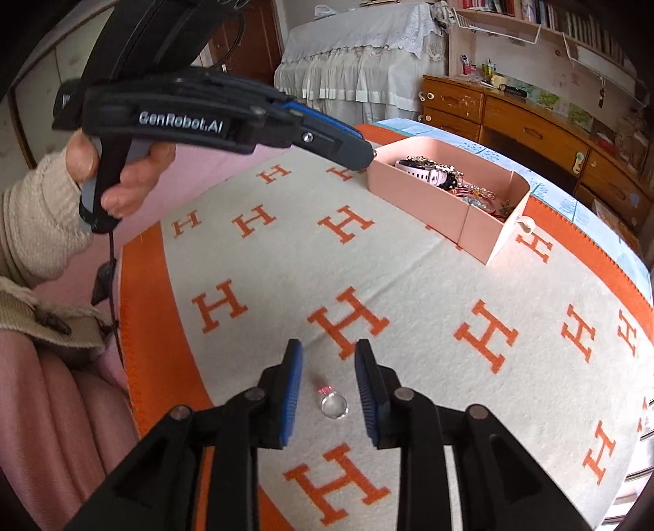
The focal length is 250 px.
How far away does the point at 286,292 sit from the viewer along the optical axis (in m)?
0.207

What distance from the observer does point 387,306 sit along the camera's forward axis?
18.7 cm

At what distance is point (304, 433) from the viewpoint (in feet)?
0.447

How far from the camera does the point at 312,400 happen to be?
150 mm

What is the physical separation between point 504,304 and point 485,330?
0.115ft

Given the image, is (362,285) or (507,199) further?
(507,199)

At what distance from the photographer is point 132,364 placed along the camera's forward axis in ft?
0.570

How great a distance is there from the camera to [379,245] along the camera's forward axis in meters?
0.228

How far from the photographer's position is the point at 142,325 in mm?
203

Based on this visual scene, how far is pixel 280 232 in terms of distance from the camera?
0.258 metres

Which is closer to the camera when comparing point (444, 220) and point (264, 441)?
point (264, 441)

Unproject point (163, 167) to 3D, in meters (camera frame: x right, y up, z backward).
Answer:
(-0.106, 0.073, -0.122)

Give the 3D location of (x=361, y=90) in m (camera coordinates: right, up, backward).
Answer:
(0.191, 1.078, -1.095)

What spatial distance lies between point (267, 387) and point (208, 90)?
12.2cm

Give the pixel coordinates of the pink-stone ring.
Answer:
[333, 404]

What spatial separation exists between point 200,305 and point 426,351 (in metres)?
0.196

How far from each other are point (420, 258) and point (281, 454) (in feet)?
0.625
